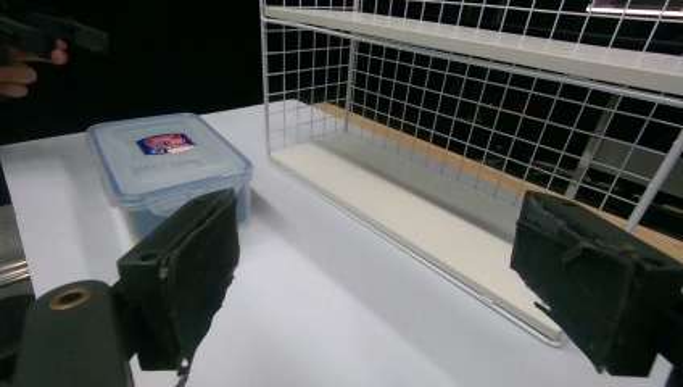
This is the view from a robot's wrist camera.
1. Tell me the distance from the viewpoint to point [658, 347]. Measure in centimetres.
6.1 cm
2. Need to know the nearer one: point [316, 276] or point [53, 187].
Point [316, 276]
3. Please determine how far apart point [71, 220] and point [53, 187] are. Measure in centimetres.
8.2 cm
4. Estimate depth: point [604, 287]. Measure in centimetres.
6.4 cm
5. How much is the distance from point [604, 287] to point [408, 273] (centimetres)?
27.1 cm
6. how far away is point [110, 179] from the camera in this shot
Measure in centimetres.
29.9 cm
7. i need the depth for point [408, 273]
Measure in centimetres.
32.8 cm
